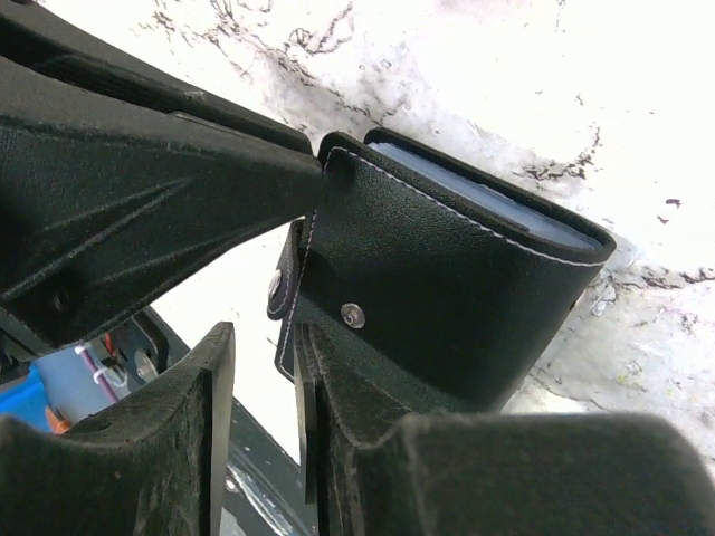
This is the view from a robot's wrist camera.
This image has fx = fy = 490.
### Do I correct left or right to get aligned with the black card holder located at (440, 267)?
I'm going with right.

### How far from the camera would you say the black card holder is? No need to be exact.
The black card holder sits about 12 centimetres away.

